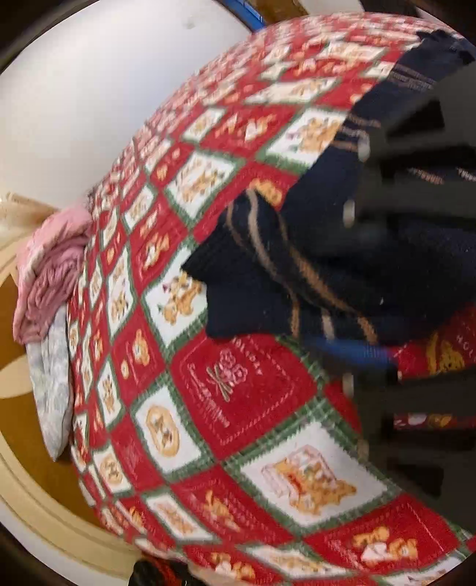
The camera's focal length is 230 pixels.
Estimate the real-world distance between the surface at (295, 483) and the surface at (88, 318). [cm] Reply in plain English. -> 47.3 cm or so.
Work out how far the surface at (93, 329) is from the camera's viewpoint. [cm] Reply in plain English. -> 34.4 cm or so.
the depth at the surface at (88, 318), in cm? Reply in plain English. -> 38.6 cm.
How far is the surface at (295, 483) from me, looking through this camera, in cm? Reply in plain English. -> The surface at (295, 483) sits about 10.9 cm away.
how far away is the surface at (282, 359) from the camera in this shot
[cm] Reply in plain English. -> It's 13.6 cm away.
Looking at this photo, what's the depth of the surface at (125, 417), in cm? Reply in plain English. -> Depth: 22.0 cm.
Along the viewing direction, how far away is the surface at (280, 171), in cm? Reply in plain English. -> Its depth is about 17.4 cm.
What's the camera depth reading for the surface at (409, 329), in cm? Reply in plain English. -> Depth: 9.9 cm.
